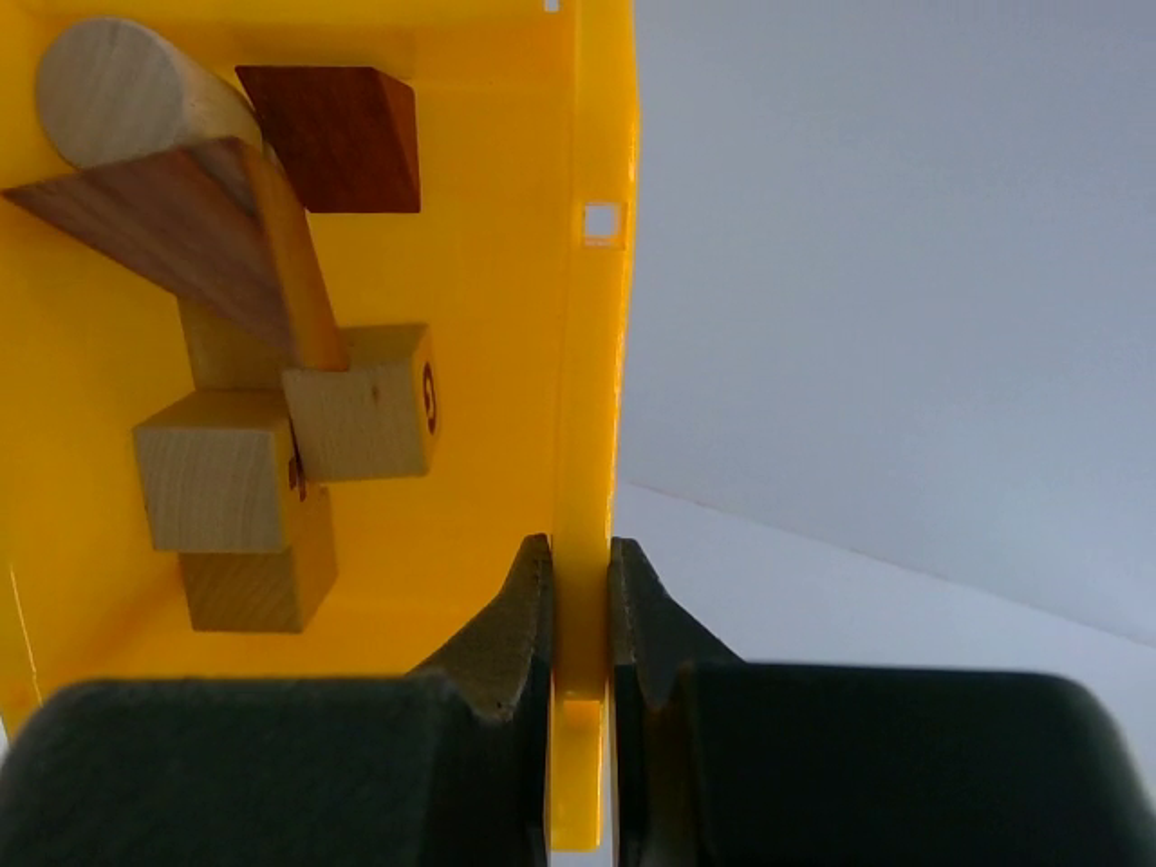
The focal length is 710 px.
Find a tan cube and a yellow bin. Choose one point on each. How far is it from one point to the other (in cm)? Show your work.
Tan cube: pixel (367, 423), depth: about 17.5 cm
Yellow bin: pixel (512, 261), depth: about 18.8 cm
Gap across the image: about 5.5 cm
Depth gap = 18.8 - 17.5 = 1.3 cm
Straight-line distance = sqrt(gap across the image^2 + depth gap^2) = sqrt(5.5^2 + 1.3^2) = 5.7 cm
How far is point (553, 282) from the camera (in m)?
0.19
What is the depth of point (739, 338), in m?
0.44
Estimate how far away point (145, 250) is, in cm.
14.7
